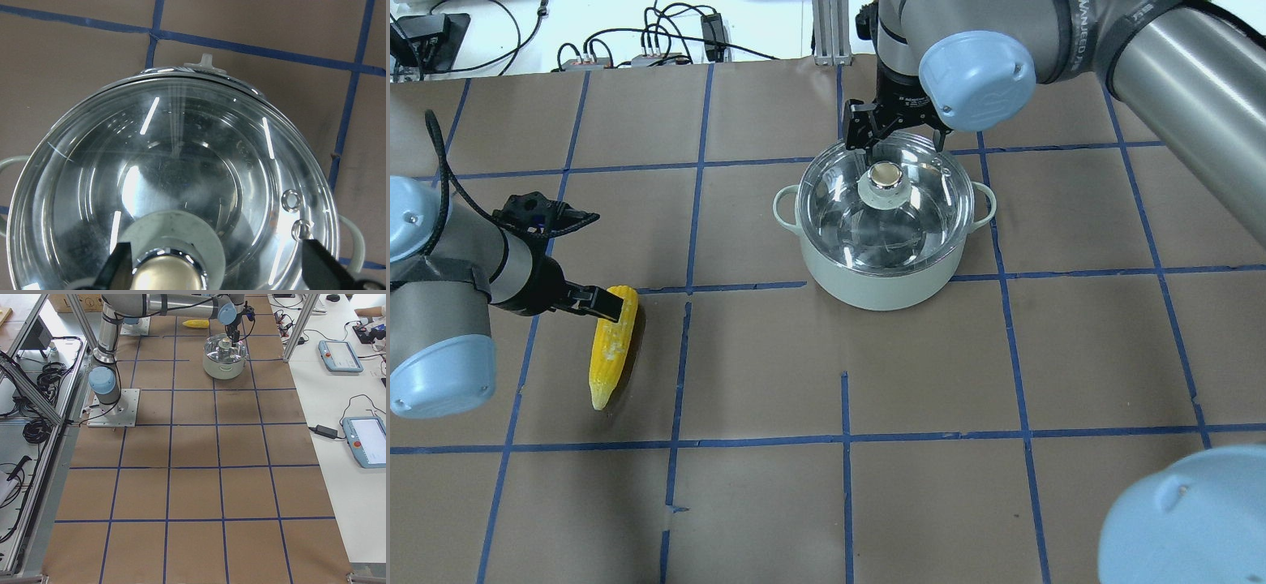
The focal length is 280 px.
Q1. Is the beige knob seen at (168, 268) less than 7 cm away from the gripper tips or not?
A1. yep

